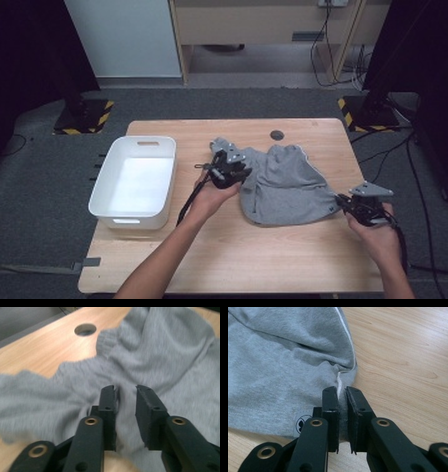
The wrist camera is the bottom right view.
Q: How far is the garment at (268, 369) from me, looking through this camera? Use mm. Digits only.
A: 170
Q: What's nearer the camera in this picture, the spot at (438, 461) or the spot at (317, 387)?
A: spot at (438, 461)
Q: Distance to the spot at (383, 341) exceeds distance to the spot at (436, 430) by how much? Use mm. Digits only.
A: 66
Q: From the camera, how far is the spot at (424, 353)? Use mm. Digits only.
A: 240
